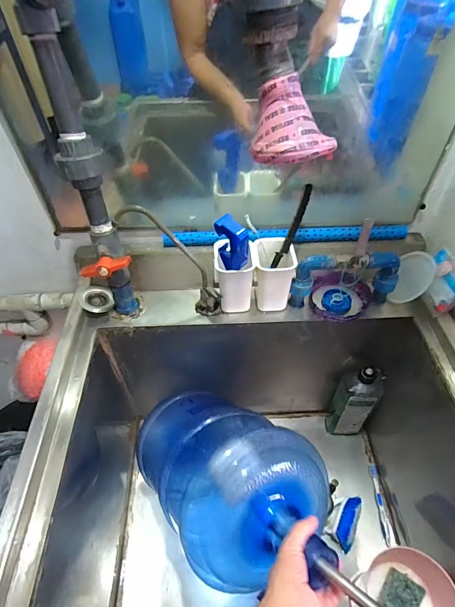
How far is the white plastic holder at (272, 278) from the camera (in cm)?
68.6
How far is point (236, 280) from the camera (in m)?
0.65
